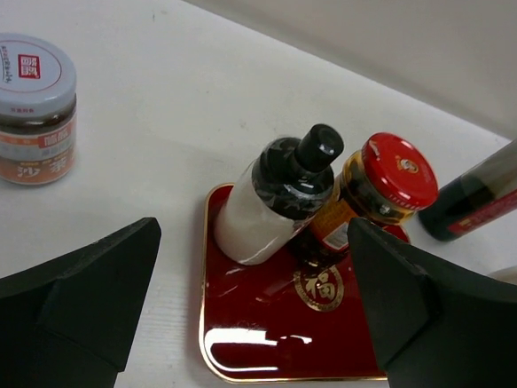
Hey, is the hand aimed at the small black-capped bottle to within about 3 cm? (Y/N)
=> N
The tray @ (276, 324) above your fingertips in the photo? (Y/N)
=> N
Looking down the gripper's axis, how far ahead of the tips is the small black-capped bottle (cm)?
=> roughly 6 cm
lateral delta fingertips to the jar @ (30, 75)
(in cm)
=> left: 14 cm
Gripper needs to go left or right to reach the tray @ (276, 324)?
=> right
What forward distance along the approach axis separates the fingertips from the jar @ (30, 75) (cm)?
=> roughly 11 cm
